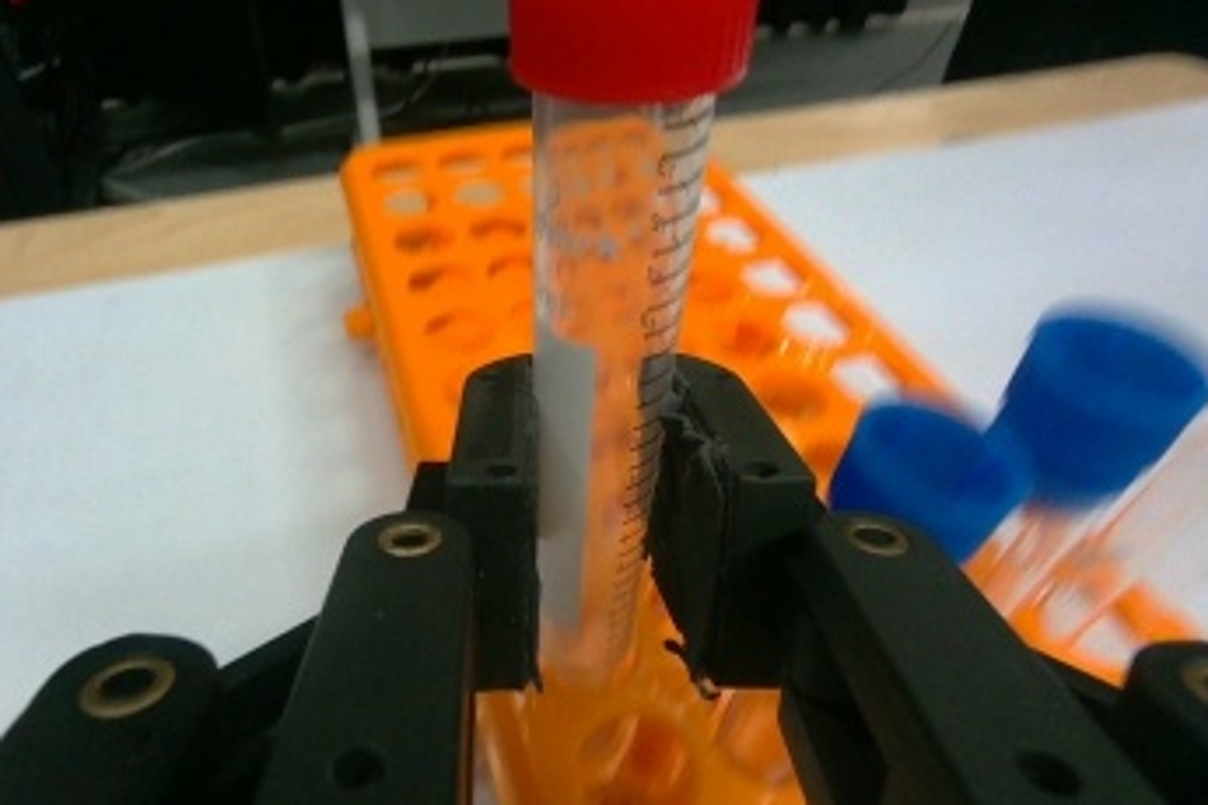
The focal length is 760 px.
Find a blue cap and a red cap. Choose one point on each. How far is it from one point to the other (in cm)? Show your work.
Blue cap: pixel (929, 474), depth ≈ 7.3 cm
Red cap: pixel (621, 36), depth ≈ 5.8 cm
Difference in the image plane ≈ 4.7 cm
Depth difference = 7.3 - 5.8 = 1.5 cm
Total distance = √(difference in the image plane² + depth difference²) = √(4.7² + 1.5²) = 4.9 cm
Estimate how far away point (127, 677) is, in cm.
6.0
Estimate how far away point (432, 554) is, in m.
0.069
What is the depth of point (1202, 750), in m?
0.052
